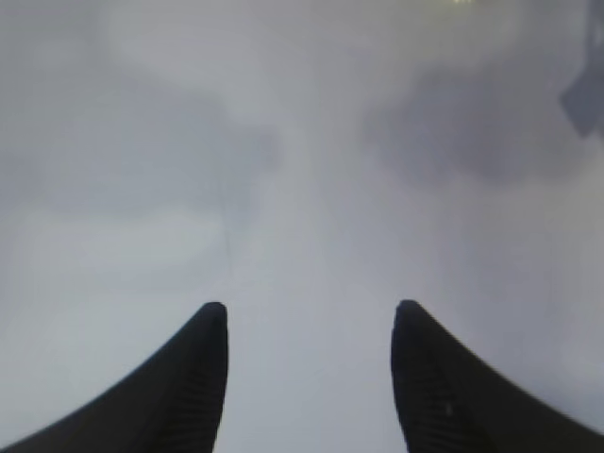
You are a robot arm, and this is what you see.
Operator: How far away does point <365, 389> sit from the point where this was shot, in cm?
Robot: Approx. 27.3cm
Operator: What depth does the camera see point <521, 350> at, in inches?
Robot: Approx. 11.0in
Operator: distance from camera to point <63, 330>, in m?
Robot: Approx. 0.257m
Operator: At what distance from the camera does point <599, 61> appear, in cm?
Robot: Approx. 26.9cm
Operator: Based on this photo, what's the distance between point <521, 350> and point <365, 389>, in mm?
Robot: Approx. 96mm
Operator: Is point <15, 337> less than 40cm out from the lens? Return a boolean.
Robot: True
